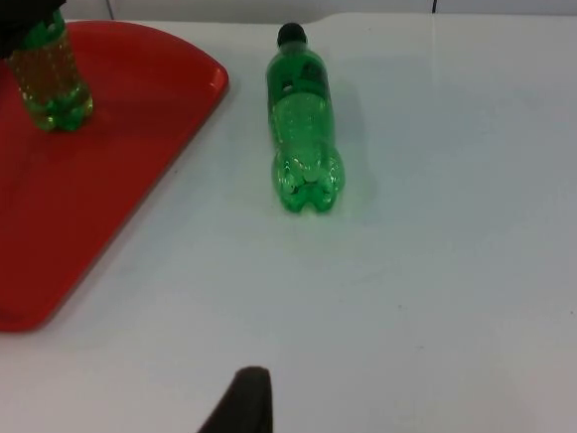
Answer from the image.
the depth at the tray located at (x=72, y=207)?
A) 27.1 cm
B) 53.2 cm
B

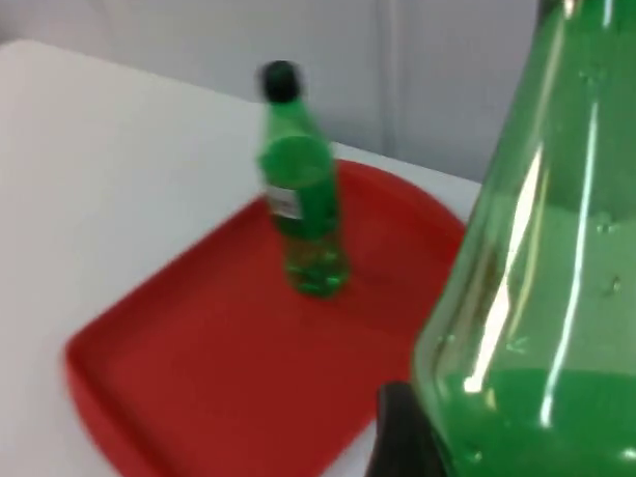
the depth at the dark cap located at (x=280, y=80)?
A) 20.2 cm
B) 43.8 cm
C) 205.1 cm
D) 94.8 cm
B

